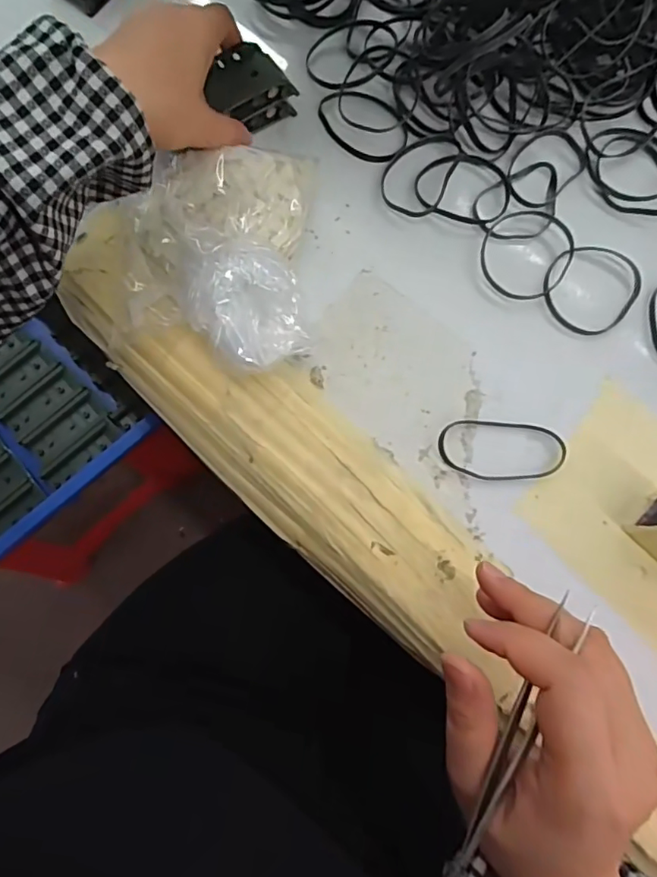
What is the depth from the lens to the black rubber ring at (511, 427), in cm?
31.7
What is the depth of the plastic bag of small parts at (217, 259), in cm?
32.5
